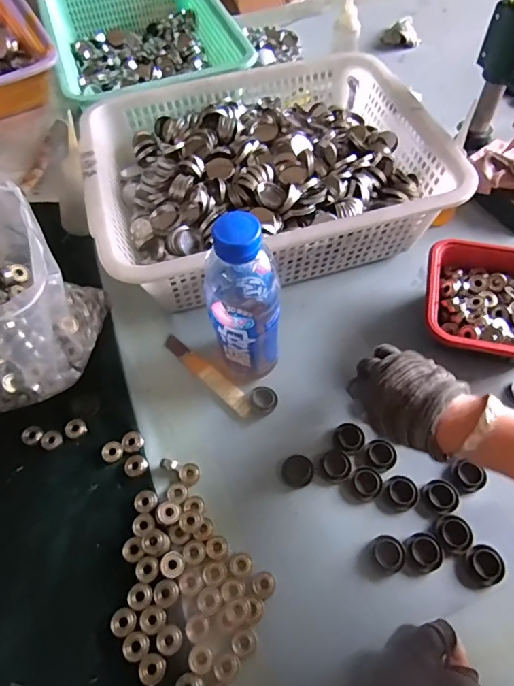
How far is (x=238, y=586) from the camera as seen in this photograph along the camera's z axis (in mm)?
406

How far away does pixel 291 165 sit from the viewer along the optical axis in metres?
0.534

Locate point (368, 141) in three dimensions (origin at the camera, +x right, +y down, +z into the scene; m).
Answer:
(0.152, -0.274, 0.615)

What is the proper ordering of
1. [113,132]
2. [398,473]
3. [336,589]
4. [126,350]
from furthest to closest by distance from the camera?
[113,132]
[126,350]
[398,473]
[336,589]

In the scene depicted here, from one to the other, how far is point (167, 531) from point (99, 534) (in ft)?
0.221

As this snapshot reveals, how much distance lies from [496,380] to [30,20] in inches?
34.02

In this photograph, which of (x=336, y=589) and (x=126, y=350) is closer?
(x=336, y=589)

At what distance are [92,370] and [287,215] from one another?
0.289 meters

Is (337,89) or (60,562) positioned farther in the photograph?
(337,89)

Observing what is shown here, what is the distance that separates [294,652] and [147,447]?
0.231 meters

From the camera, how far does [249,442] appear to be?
1.577 ft

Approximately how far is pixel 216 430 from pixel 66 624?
216 mm

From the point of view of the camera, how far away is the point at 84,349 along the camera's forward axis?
1.602ft

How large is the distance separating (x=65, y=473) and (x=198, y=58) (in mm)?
762

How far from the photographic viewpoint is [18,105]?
0.714 metres

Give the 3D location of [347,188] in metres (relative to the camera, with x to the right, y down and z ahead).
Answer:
(0.107, -0.182, 0.532)

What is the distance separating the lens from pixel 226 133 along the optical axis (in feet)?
1.966

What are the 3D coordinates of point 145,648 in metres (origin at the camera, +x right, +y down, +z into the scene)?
(-0.094, 0.258, 0.380)

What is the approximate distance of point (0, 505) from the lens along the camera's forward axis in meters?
0.452

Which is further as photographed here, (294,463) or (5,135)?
(5,135)

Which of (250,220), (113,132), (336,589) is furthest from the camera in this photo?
(113,132)

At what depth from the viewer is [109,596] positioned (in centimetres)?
40.2

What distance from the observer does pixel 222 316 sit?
1.340ft
